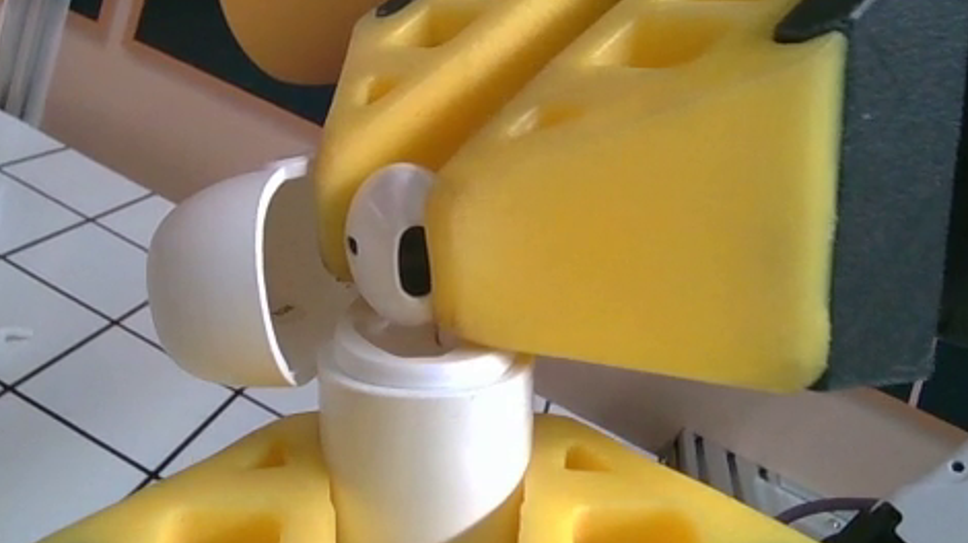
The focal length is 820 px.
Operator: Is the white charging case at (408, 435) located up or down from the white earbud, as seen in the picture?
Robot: down
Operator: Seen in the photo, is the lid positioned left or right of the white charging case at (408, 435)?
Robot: left
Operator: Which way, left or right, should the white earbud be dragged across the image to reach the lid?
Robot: left
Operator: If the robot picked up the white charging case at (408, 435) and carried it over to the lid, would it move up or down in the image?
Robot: up
